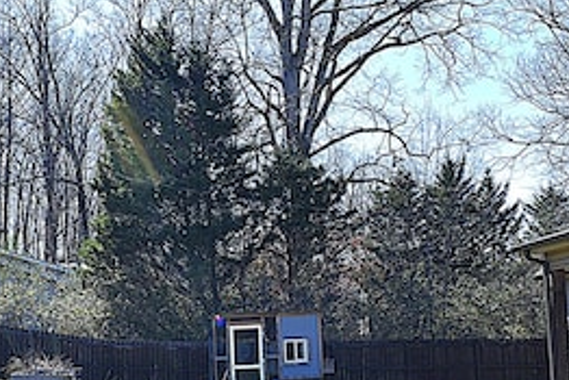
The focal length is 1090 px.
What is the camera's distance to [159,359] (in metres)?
24.0

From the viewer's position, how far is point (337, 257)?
29.8 m

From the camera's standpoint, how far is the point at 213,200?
93.1ft

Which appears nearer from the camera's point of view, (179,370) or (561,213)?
(179,370)

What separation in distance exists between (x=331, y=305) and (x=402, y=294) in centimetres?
187

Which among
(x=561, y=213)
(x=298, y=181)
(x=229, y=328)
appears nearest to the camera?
(x=229, y=328)

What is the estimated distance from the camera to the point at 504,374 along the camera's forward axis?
24638 mm

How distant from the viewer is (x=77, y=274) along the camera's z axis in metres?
29.1

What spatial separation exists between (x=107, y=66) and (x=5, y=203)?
7.72 metres

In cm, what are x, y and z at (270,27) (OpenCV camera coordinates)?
(-43, -463, 3145)

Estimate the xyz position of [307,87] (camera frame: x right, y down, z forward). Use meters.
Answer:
(0.63, -2.93, 31.86)

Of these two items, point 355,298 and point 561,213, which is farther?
point 561,213

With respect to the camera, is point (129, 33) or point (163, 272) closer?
point (163, 272)

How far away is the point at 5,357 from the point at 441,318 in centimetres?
1149

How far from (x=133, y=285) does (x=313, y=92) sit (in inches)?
305

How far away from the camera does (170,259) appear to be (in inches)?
1099

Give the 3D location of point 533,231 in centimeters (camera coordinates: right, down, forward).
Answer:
(808, 137, 3666)

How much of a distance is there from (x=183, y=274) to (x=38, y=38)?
1267 cm

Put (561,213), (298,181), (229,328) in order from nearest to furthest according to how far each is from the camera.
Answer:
(229,328) < (298,181) < (561,213)

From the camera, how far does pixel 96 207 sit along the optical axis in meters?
38.8

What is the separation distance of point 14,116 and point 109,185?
11.3 m

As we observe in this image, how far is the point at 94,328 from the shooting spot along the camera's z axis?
2705 cm

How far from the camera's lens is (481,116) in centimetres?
3258
